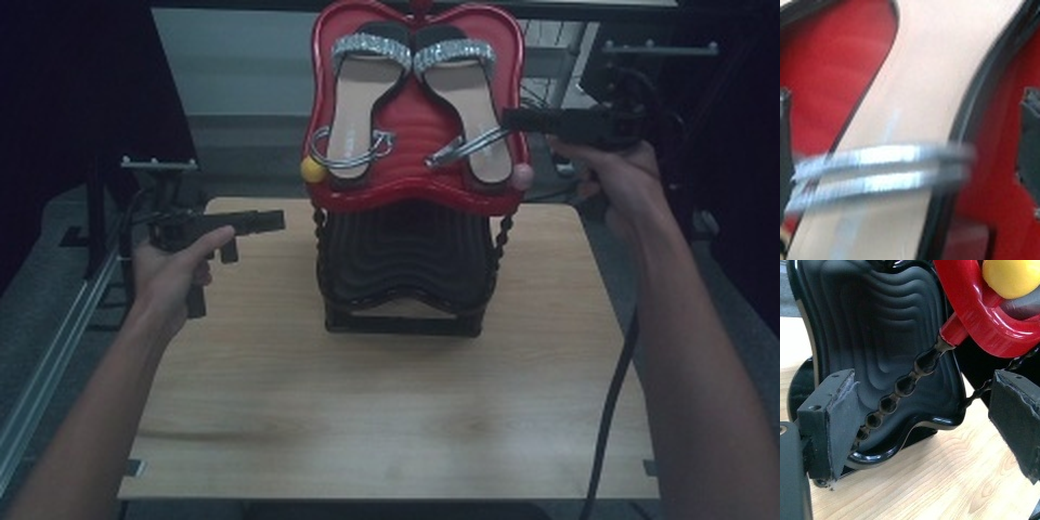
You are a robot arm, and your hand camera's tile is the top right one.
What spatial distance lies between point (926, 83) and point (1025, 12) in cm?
5.1

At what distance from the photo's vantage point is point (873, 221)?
180mm

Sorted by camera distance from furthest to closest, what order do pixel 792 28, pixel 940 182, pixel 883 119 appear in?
pixel 792 28 > pixel 883 119 > pixel 940 182

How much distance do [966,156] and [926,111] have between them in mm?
27

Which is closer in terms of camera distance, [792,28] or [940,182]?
[940,182]

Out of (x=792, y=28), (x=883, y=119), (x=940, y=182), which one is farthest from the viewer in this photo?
(x=792, y=28)

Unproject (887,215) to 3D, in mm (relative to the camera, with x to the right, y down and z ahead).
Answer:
(-10, 35, 178)

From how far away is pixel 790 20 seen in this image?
0.249 m

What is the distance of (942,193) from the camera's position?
0.566ft

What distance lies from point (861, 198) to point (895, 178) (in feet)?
0.057

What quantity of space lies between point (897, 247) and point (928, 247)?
1.3 cm

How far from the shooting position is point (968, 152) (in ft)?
0.573

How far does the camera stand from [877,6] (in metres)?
0.239

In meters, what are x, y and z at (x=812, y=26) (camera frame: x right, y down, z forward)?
(-0.060, -0.064, 0.255)

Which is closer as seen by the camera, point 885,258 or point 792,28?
point 885,258

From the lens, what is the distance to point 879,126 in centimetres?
19.2

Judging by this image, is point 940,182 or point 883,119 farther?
point 883,119

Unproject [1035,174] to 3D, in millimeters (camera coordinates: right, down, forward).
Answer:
(29, 10, 104)

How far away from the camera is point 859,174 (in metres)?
0.181

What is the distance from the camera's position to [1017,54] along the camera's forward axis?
0.617ft

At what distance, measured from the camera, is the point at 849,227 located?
0.183 m

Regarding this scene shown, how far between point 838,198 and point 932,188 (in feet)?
0.135

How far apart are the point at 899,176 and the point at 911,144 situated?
0.016 metres
